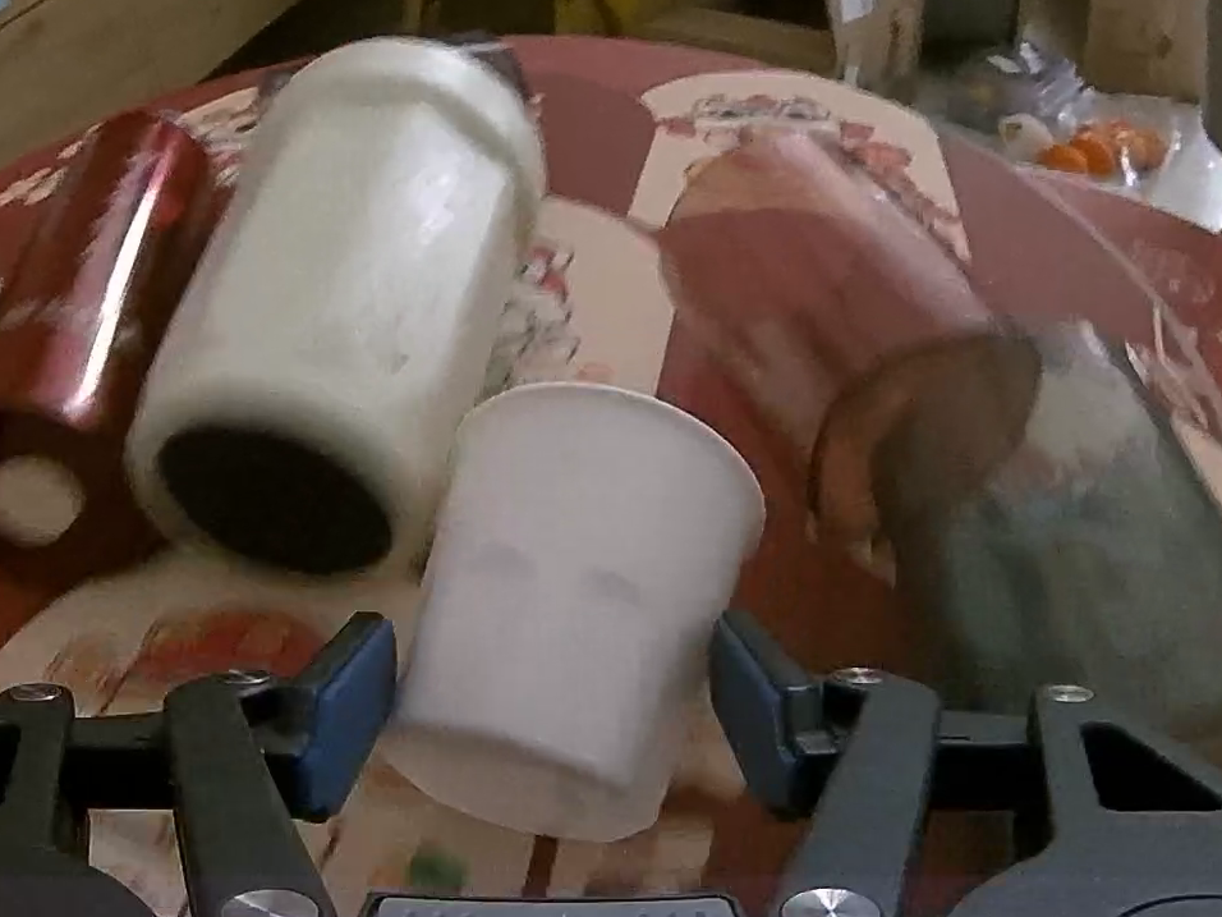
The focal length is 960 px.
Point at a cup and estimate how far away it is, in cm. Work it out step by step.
Pixel: (600, 522)
Endpoints: (527, 832), (632, 391)
Size in the image = sqrt((632 - 527)**2 + (832 - 391)**2) = 453 px
Actual size ~ 7.0 cm
Depth = focal length * actual size / size in the image = 960 * 7.0 / 453 = 14.8 cm
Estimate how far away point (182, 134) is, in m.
0.32
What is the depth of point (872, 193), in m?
0.23
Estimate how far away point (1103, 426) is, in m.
0.16
